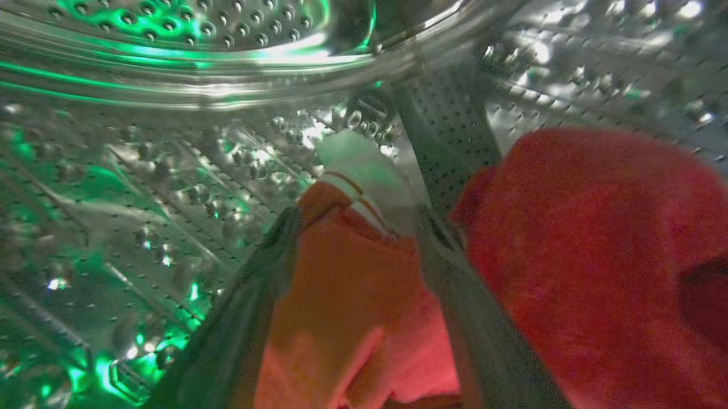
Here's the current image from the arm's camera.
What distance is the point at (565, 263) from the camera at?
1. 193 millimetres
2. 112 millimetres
2
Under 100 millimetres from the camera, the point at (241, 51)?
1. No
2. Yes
1
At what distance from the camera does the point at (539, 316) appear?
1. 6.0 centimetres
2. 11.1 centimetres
2
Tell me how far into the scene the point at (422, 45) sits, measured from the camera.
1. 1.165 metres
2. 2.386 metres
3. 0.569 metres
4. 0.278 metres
4
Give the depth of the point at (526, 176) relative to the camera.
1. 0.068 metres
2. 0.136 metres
2
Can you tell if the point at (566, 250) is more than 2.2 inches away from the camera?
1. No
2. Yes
2
